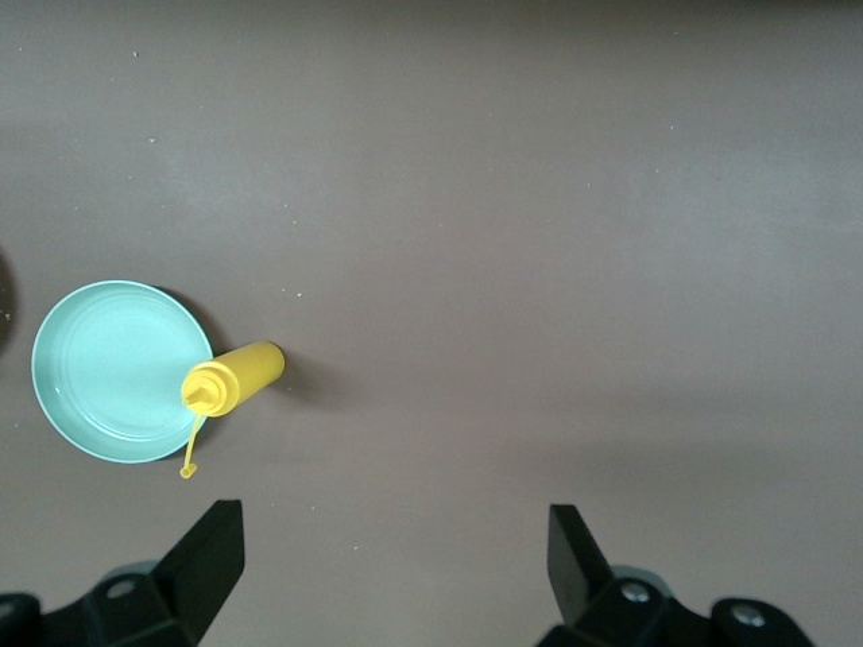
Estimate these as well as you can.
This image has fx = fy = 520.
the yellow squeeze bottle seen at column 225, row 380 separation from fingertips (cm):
32.2
